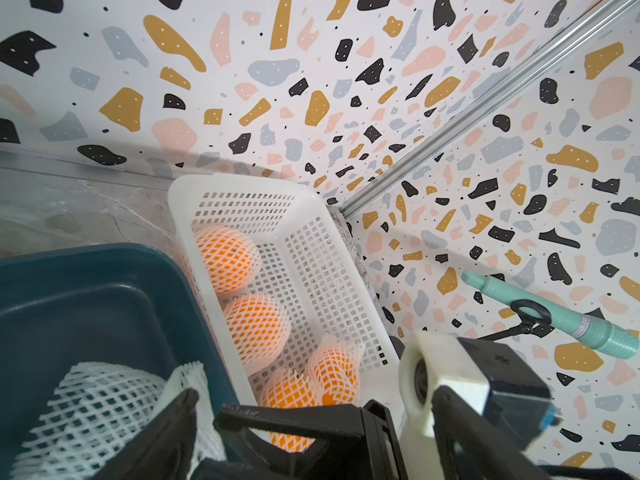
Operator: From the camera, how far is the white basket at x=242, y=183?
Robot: about 334 mm
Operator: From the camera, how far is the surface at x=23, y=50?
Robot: about 215 mm
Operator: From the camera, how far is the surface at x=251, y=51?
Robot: about 291 mm
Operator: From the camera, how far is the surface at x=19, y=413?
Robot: about 190 mm
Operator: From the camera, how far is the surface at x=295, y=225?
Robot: about 451 mm
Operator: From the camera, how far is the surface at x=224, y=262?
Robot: about 305 mm
